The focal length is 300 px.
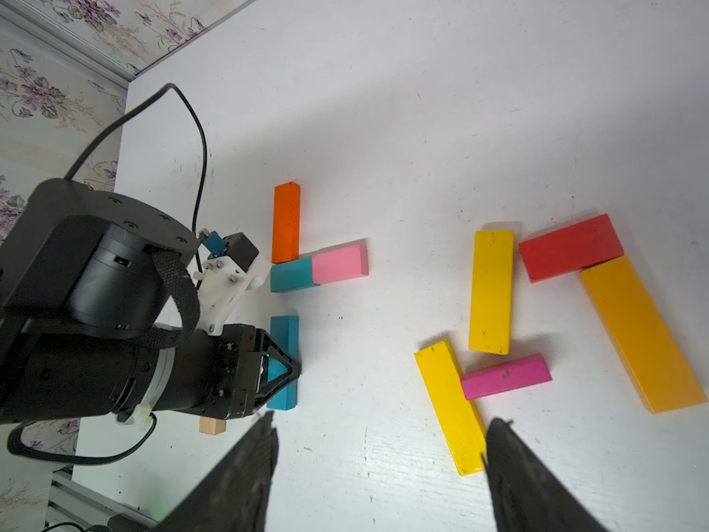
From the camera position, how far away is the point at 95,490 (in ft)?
1.536

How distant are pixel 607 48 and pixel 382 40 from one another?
0.219 metres

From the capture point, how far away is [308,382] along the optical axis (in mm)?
314

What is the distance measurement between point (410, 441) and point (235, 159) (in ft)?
1.289

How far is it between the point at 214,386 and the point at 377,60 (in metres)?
0.350

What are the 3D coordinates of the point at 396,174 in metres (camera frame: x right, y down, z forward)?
(0.044, -0.087, 0.302)

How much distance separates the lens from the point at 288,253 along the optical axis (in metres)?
0.338

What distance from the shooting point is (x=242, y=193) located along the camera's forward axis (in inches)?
16.16

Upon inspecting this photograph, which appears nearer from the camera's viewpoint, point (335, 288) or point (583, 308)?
point (583, 308)

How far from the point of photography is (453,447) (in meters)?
0.227

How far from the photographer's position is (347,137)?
34.0 cm

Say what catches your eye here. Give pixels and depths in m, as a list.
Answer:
- orange block [286, 221]: 0.348 m
- short teal block [292, 275]: 0.329 m
- pink block [340, 264]: 0.299 m
- magenta block [505, 375]: 0.205 m
- long yellow block [450, 404]: 0.232 m
- red block [570, 246]: 0.208 m

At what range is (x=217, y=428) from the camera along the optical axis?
1.169 ft

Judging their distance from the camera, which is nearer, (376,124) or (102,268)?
(102,268)

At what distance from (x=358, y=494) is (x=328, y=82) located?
41.8cm

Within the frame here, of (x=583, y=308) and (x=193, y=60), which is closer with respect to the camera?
(x=583, y=308)

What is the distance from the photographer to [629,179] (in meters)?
0.209

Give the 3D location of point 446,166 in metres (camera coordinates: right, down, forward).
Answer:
(0.088, -0.089, 0.279)
